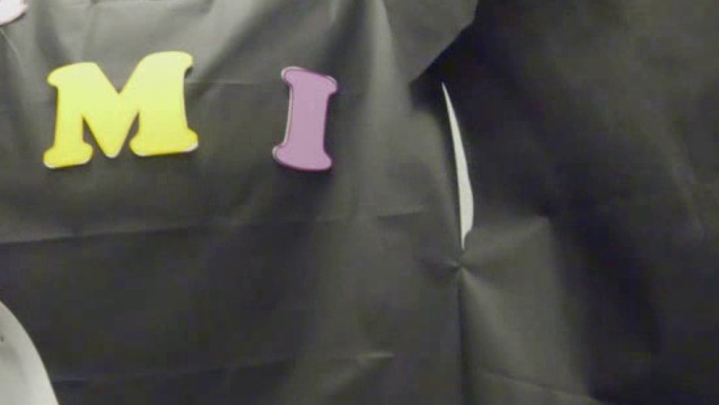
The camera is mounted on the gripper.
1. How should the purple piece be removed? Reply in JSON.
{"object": "purple letter", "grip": "pinch it gently by its side edges", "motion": "ease it slowly away from the sheet", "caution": "it looks thin and may be stuck on, so avoid bending it or tearing the sheet"}
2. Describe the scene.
A creased, dark sheet hangs across the view, with a yellow letter M and a purple letter I on it. To the right of the letters, a narrow slit in the sheet shows something pale behind it. Parts of pale objects are cut off at the left edge, one at the top corner and one lower down.
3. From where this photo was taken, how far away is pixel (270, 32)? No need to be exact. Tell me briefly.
About 113 centimeters from the camera.
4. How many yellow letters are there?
Just one.
